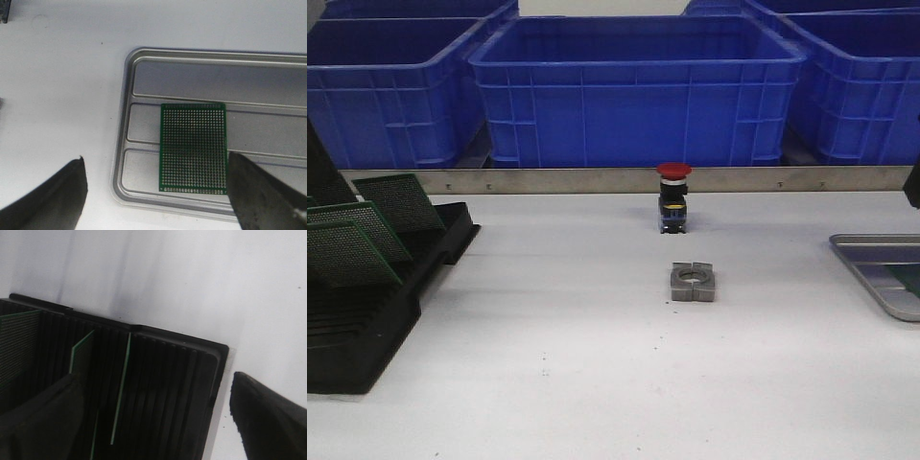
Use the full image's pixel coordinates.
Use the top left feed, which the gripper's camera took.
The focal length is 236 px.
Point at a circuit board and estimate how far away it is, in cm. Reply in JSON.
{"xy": [192, 147], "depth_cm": 21.7}
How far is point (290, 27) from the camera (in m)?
0.23
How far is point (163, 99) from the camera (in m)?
0.23
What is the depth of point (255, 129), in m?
0.21
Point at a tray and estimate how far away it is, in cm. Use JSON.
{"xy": [144, 158], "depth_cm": 22.0}
